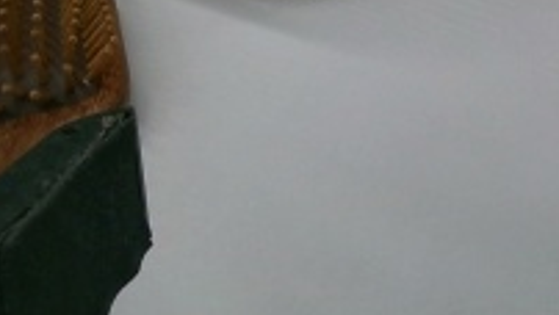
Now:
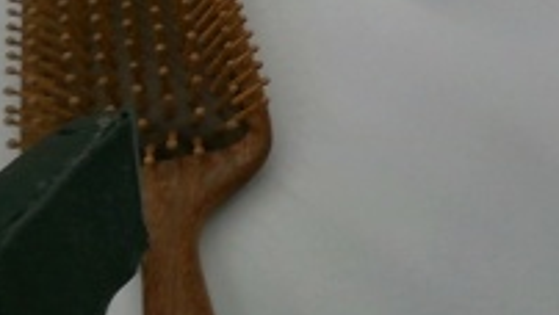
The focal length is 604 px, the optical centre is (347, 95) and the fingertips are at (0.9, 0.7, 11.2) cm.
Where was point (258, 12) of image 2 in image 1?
[161, 79]
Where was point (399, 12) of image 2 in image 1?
[311, 59]
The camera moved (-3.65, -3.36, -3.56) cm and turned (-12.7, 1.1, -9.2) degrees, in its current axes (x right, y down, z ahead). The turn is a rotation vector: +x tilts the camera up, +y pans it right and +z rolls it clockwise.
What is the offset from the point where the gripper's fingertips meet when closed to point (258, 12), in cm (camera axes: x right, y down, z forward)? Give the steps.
In image 1: (161, 79)
Lens distortion: small
With the camera's turn undone = (161, 79) rotated by (12.7, -1.1, 9.2) degrees = (157, -90)
Parallax in y = -90 − 12 = -102 px
Pixels from centre = -90 − 95 = -185 px
Depth = (focal length × move down − pixels from centre × move ahead) / parallax = (604 × (-3.36) − (-185) × (-3.56)) / (-102) = (-2029.44 − 658.6) / (-102) = -2688.04 / (-102) = 26.4 cm
Right of the camera = (x − centre x) × depth / focal length = (258 − 347) × 26.4 / 604 = -3.9 cm
Down from the camera = (y − centre y) × depth / focal length = (12 − 95) × 26.4 / 604 = -3.6 cm
From the fingertips = (right, down, depth) − fingertips = (-3.9, -3.6, 26.4) − (0.9, 0.7, 11.2) = (-4.8, -4.3, 15.2) cm
If I closed now, would that point be between the fingertips? no
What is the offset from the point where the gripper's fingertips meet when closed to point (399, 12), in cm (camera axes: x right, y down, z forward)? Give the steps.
In image 1: (311, 59)
Lens distortion: small
With the camera's turn undone = (311, 59) rotated by (12.7, -1.1, 9.2) degrees = (315, -86)
Parallax in y = -86 − 12 = -98 px
Pixels from centre = -86 − 95 = -181 px
Depth = (focal length × move down − pixels from centre × move ahead) / parallax = (604 × (-3.36) − (-181) × (-3.56)) / (-98) = (-2029.44 − 644.36) / (-98) = -2673.8 / (-98) = 27.3 cm
Right of the camera = (x − centre x) × depth / focal length = (399 − 347) × 27.3 / 604 = 2.4 cm
Down from the camera = (y − centre y) × depth / focal length = (12 − 95) × 27.3 / 604 = -3.8 cm
From the fingertips = (right, down, depth) − fingertips = (2.4, -3.8, 27.3) − (0.9, 0.7, 11.2) = (1.5, -4.5, 16.1) cm
If I closed now, would that point be between the fingertips? no
